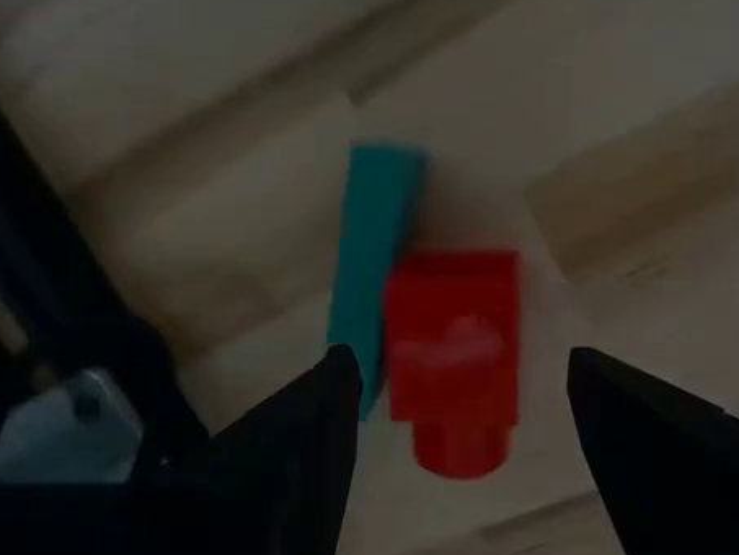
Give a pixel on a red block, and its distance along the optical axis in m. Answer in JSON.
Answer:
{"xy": [452, 356], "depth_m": 0.126}

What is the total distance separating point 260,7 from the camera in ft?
0.485

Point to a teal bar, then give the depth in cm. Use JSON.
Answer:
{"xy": [374, 271], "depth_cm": 13.3}

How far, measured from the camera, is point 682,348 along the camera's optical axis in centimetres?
13.9

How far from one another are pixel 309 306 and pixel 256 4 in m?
0.087

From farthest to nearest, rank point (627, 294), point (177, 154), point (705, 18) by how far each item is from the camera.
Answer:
point (177, 154) > point (627, 294) > point (705, 18)

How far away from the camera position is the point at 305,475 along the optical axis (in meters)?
0.070

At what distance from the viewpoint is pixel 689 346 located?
0.139 meters

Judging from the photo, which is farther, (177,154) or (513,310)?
(177,154)

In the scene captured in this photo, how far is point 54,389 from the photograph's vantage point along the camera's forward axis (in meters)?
0.173

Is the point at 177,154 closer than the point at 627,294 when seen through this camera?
No

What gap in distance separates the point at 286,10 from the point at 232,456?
12.6cm

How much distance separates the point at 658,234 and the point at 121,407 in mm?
166

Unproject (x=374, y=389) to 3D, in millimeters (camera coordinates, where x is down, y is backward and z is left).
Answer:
(31, -147, -2)

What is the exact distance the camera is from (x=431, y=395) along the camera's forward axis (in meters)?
0.130

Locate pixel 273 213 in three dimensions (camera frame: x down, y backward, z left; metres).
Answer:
(-0.019, -0.163, 0.029)

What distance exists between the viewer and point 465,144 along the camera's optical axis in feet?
0.465

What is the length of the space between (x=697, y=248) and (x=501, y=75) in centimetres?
6.9

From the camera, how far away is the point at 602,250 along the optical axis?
139mm
